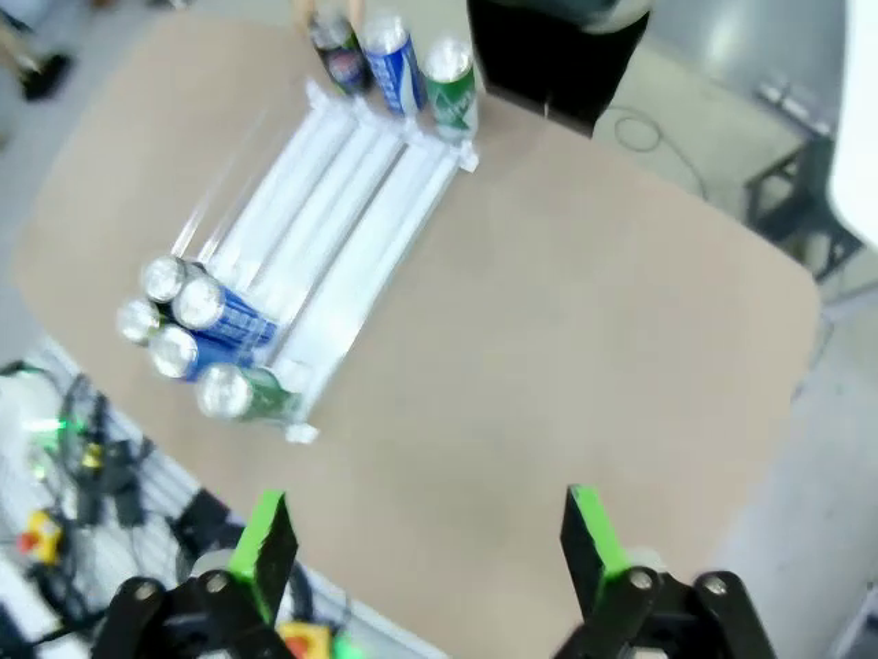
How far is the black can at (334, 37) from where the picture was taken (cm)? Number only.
48.0
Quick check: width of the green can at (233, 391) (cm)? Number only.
4.7
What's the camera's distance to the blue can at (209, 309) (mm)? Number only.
425
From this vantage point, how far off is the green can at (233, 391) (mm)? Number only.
411
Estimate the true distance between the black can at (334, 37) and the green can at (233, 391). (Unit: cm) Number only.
39.6
